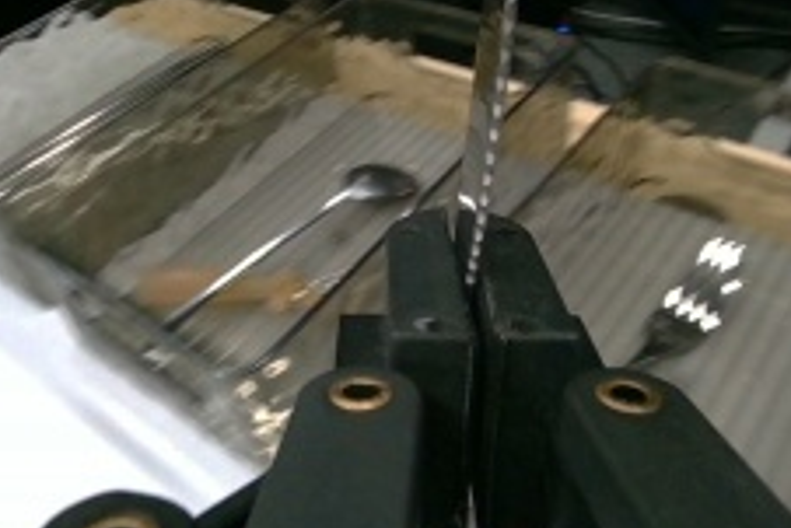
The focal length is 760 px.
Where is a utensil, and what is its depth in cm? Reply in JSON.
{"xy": [687, 316], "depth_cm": 35.1}
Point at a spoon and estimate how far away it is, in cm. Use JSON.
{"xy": [376, 183], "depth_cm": 43.4}
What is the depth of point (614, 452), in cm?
6.2
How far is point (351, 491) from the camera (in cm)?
5.8
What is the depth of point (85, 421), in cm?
35.2
